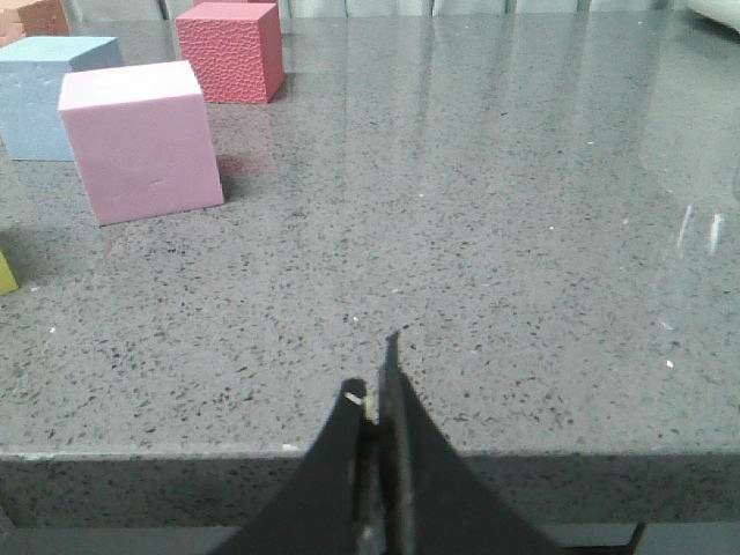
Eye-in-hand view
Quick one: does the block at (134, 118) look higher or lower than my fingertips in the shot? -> higher
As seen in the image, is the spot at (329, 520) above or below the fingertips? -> below
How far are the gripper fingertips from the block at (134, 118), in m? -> 0.21 m
